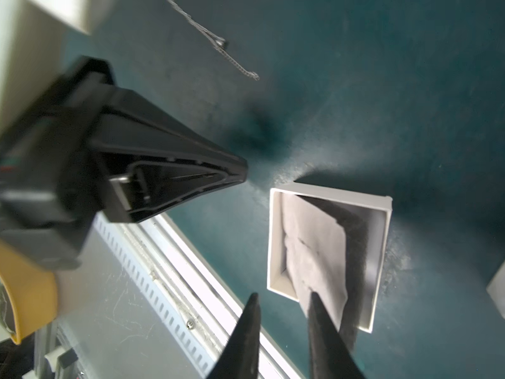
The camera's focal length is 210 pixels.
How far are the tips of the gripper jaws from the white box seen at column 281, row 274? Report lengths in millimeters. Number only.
71
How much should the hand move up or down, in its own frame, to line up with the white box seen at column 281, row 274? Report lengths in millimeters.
43 down
